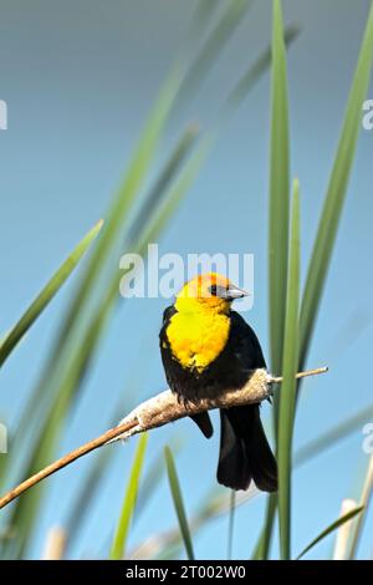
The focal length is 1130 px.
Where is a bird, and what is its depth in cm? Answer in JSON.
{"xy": [216, 370], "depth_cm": 97.6}
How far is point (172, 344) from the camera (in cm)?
100.0
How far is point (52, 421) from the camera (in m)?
0.699
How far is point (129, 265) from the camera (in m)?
0.727
